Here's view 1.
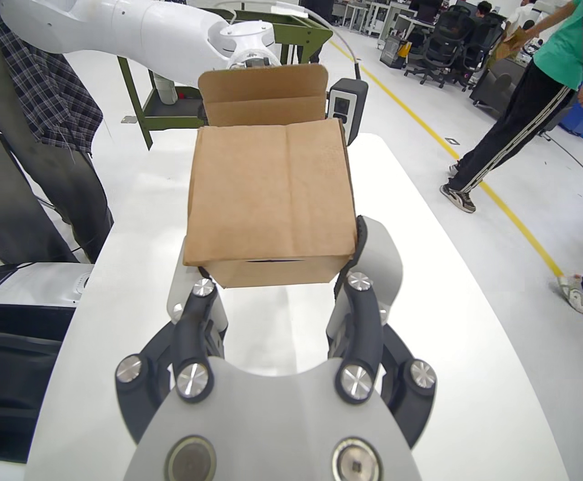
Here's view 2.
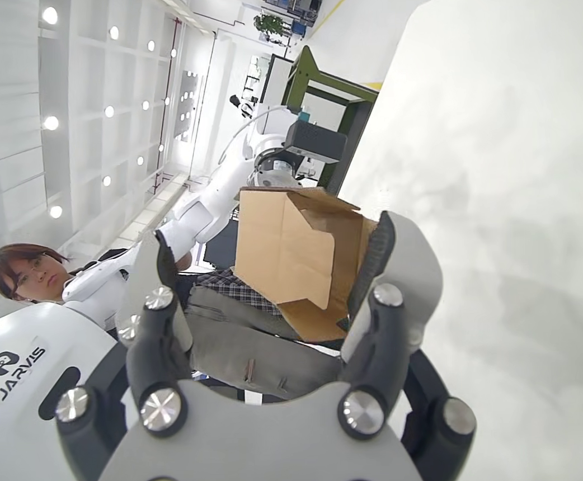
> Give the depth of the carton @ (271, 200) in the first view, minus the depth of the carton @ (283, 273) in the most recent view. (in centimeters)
-10.4
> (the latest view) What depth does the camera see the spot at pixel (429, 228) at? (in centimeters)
38.8
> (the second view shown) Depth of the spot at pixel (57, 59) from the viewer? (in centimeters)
342.3
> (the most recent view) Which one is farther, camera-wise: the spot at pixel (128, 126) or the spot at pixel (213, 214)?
spot at pixel (128, 126)
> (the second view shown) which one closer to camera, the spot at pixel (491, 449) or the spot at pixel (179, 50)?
spot at pixel (491, 449)
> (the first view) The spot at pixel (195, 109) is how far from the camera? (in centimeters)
99.4
